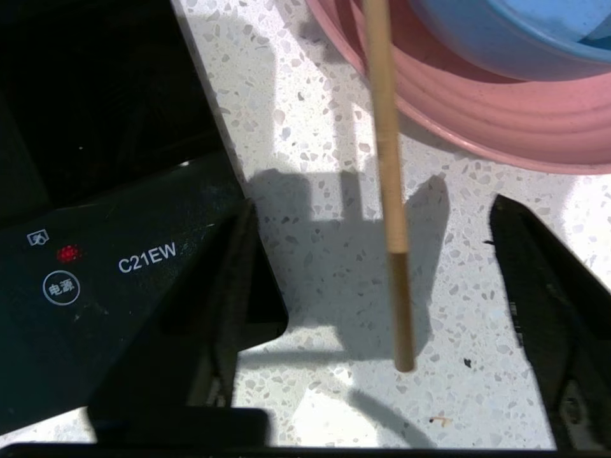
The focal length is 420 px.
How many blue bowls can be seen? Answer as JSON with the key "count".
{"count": 1}
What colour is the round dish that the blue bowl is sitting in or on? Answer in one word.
Pink
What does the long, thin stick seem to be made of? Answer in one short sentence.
It seems to be made of wood or bamboo.
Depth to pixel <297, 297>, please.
about 15.2 cm
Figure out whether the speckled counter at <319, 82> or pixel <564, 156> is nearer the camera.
pixel <564, 156>
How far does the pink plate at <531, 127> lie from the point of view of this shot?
about 13.4 cm
